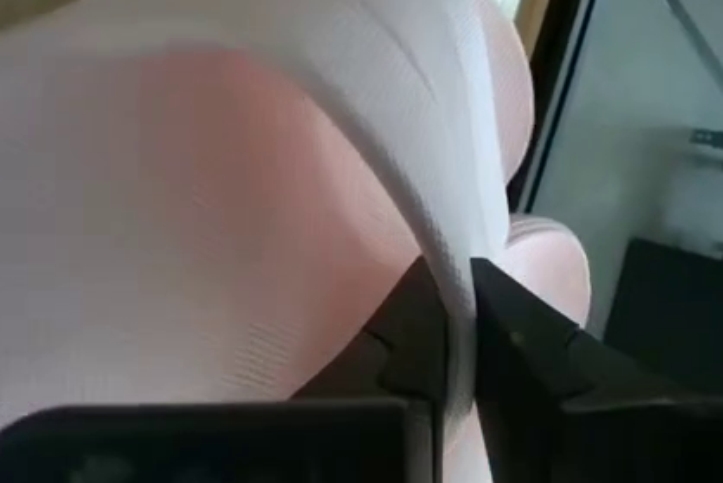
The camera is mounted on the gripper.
Homework: in the wrist camera image, how far above or below the gripper axis is the pale pink slide near (170, 172), in centimeters? Leave out the unit. Positive means down.
Answer:
-1.2
Looking down the gripper's axis, how far ahead of the tips is the pale pink slide near (170, 172), in centimeters? Leave out the unit.
Answer:
2.7
How far apart sideways are the gripper tips and the pale pink slide near (170, 172), and in what direction, in centimeters? Leave out the unit. Use signs: + is right.
Answer:
-6.7
